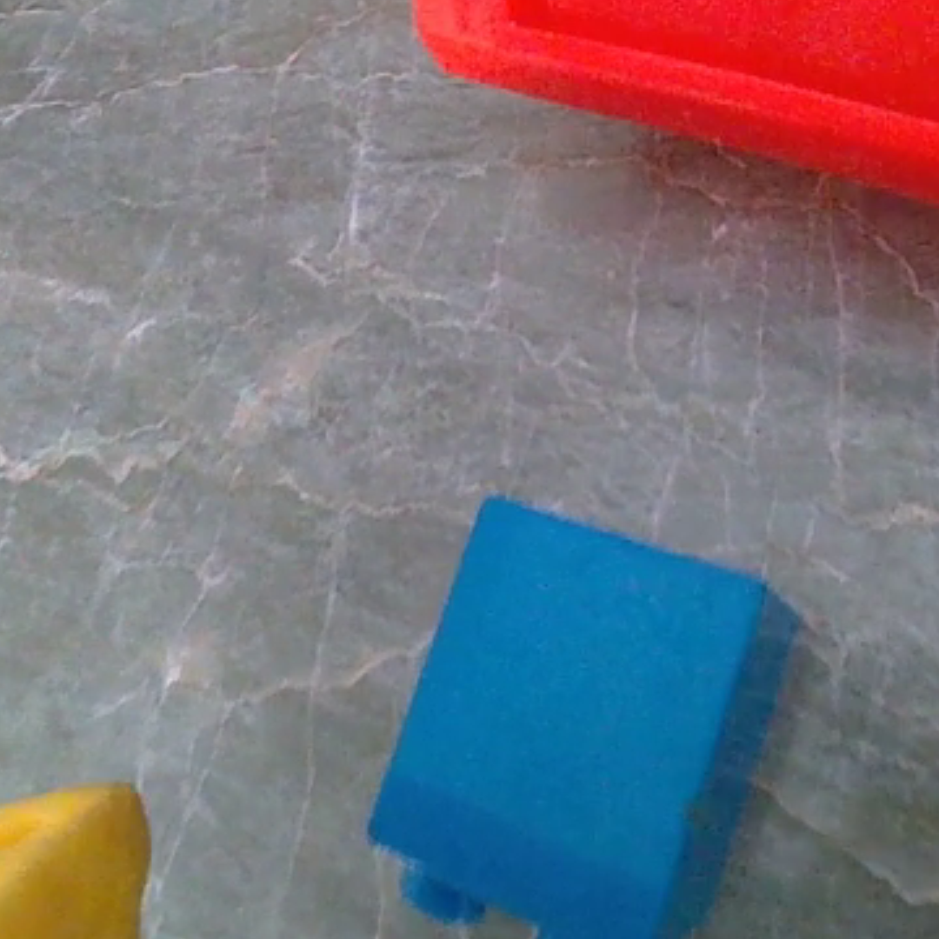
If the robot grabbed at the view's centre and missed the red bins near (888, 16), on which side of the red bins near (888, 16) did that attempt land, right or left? left
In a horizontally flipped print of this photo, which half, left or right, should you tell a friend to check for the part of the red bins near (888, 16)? left
